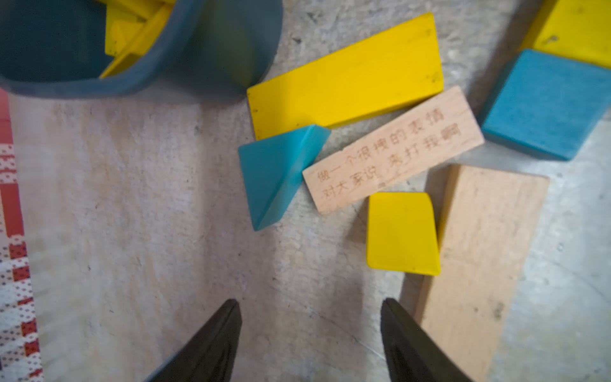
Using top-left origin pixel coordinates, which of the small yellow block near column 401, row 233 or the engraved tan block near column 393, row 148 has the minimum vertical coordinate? The engraved tan block
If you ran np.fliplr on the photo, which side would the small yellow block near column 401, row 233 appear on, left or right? Left
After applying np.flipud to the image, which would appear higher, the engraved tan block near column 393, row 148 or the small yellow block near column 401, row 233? The small yellow block
